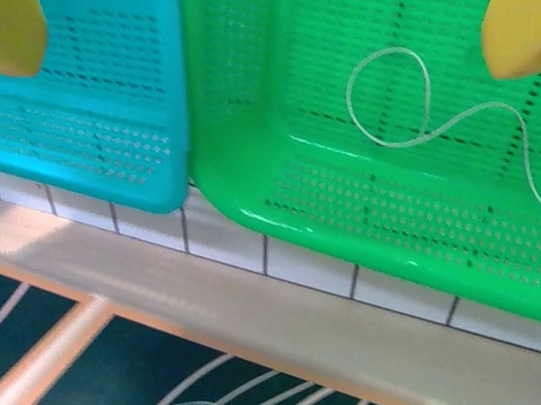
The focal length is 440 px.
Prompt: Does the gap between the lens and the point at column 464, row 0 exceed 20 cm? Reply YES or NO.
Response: YES

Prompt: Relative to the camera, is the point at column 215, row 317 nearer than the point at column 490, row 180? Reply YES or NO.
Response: NO

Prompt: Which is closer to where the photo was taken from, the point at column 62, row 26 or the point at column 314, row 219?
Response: point at column 314, row 219

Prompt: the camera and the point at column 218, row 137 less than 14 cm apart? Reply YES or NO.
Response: NO

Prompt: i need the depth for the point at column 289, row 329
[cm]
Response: 43.7

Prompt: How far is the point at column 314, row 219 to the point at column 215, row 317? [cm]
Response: 18.0

